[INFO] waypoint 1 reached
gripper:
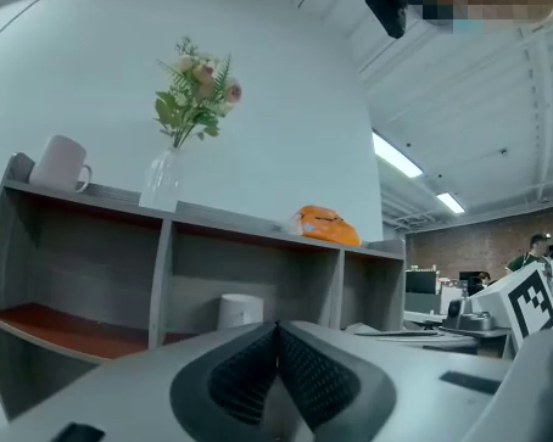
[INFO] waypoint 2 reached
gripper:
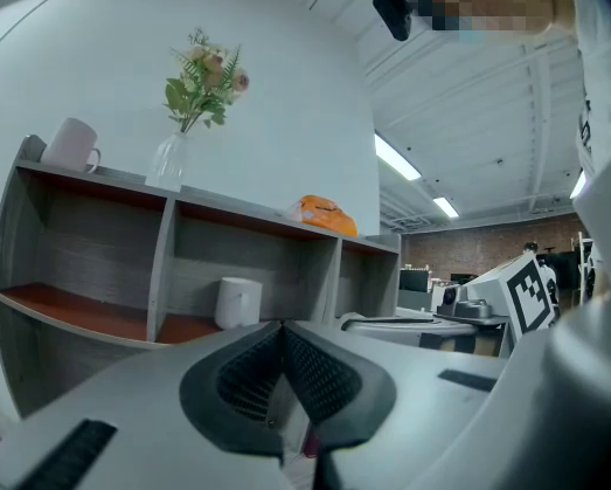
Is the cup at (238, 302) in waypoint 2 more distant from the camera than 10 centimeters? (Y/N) Y.
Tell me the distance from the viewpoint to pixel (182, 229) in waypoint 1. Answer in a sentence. I'd estimate 29.5 centimeters.
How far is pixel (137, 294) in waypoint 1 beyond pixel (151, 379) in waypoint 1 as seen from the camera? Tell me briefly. Close to 24.3 centimeters.
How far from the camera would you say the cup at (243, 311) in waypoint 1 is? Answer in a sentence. It's 28.8 centimeters away.
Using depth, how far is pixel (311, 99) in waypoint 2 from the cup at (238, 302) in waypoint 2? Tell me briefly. ~69.0 centimeters
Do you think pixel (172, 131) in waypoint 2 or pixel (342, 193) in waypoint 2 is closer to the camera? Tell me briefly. Pixel (172, 131) in waypoint 2.
